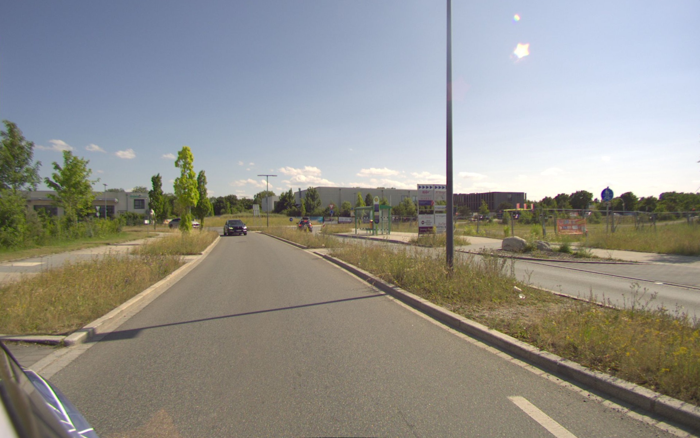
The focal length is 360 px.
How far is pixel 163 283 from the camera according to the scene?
852 centimetres

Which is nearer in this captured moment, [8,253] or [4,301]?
[4,301]

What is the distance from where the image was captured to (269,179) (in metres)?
47.7

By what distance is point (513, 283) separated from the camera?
6090 millimetres

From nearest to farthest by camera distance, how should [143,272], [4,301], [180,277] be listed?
[4,301], [143,272], [180,277]

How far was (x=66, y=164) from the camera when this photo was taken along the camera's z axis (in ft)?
87.8

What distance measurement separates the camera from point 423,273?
22.7ft

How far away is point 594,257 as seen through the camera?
13.1m

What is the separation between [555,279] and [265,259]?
32.7 ft

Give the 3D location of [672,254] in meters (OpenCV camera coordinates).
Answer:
(12.00, 1.30, 13.30)

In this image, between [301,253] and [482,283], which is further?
[301,253]

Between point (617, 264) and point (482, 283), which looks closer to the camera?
point (482, 283)

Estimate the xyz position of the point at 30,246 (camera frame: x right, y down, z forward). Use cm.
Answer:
(-1489, 133, 1723)

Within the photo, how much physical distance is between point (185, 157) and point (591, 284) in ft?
73.5

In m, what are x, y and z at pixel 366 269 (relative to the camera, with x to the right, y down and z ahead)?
(0.57, 1.31, 9.55)

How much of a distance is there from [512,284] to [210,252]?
16724mm

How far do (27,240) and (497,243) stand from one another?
80.0 ft

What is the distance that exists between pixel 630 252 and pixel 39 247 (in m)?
27.1

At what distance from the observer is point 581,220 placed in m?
22.8

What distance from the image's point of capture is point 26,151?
20.7 meters

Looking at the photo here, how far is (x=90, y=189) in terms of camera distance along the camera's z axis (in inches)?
1095

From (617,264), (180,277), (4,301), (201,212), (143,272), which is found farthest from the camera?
(201,212)

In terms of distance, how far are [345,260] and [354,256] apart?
2.59 feet
